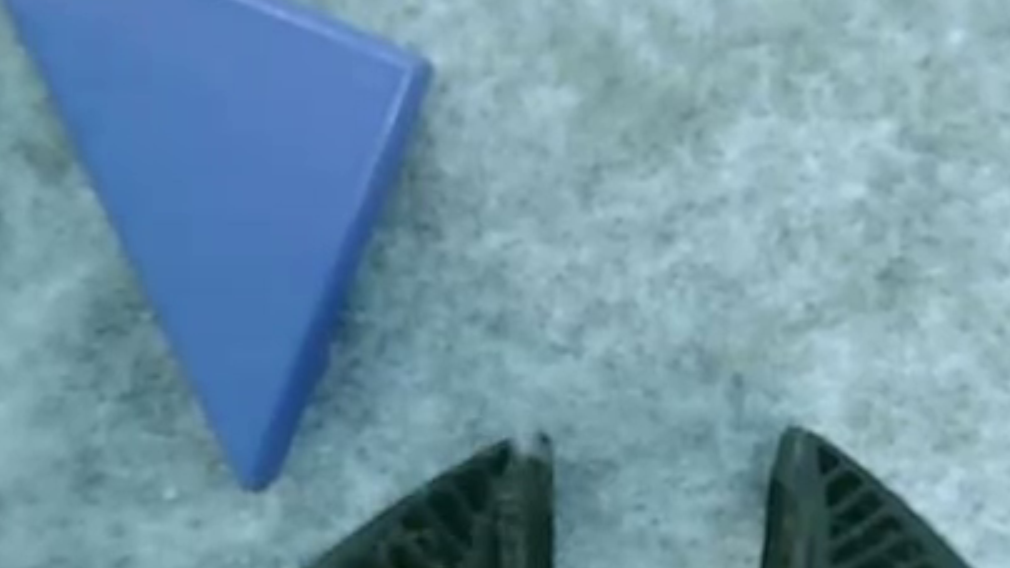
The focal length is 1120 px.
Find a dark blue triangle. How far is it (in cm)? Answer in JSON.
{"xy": [238, 123], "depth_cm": 10.6}
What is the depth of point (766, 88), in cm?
11.5
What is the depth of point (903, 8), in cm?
11.4
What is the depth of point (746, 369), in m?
0.118
